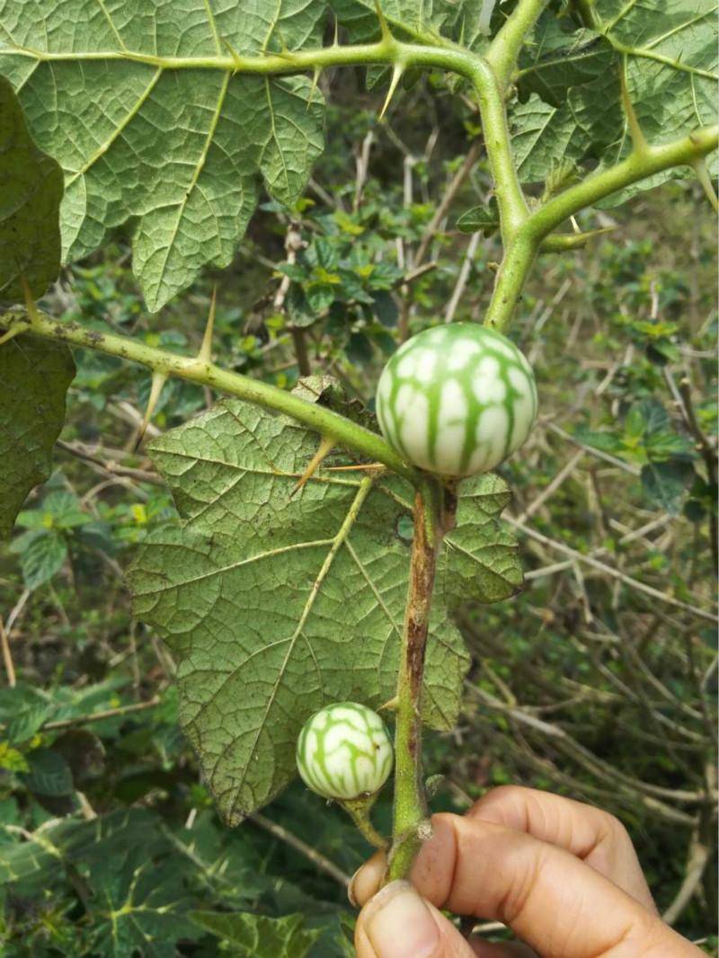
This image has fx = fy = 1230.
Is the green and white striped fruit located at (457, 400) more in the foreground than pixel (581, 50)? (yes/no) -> Yes
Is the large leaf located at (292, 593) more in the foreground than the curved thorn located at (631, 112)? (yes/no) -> No
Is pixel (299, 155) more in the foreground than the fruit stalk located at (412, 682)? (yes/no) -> No
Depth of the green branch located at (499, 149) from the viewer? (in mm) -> 220 millimetres
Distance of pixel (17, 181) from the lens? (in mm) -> 214 millimetres
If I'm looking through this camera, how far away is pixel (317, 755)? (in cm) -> 22.8 centimetres
